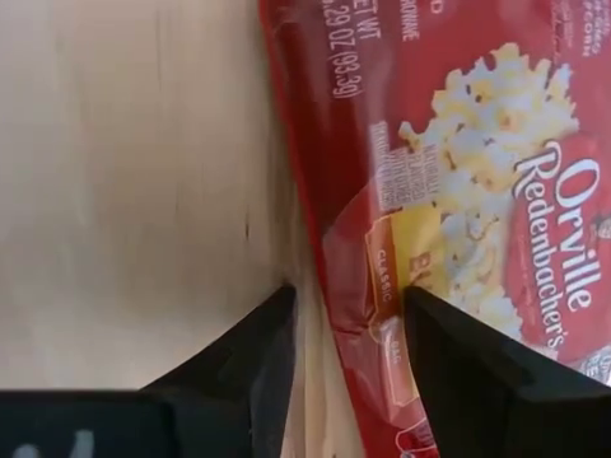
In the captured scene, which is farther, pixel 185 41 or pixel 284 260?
pixel 284 260

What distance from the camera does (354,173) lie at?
0.289ft

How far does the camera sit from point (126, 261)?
0.283ft

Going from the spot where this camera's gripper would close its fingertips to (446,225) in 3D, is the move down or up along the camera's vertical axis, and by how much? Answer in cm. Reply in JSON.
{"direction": "up", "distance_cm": 2.0}

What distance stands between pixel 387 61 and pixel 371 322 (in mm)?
62

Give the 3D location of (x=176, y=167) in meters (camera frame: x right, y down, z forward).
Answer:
(-0.026, -0.012, 0.084)

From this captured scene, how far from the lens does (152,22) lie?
0.074 meters

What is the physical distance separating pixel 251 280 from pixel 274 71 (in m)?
0.047

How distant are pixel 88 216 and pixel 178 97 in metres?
0.029

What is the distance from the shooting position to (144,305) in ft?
0.298

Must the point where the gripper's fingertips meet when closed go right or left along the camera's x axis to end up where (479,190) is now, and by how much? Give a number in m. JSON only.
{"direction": "right", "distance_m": 0.030}

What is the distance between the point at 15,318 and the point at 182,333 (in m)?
0.033

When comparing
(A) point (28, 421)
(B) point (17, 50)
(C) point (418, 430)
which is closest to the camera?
(A) point (28, 421)

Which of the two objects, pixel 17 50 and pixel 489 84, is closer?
pixel 17 50

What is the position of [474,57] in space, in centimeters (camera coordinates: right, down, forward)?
(3.7, -3.7, 8.8)

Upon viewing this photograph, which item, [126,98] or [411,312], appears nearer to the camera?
[126,98]

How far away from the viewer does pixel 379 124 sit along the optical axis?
8.6cm

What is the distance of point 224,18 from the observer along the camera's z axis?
7.8 centimetres

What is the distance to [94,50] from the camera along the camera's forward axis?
72mm

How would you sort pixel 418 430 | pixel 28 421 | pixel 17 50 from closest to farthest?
1. pixel 28 421
2. pixel 17 50
3. pixel 418 430

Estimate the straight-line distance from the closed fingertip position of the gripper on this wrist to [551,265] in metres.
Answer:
0.059

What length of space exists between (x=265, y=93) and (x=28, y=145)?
44mm

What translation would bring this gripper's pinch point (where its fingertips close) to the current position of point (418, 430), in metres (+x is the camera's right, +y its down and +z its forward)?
(0.021, 0.042, 0.014)

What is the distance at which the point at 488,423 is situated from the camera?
65 mm

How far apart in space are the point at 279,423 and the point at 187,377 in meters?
0.028

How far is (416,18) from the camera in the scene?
8.1 cm

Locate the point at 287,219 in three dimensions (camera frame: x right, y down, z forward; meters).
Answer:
(-0.004, -0.002, 0.097)
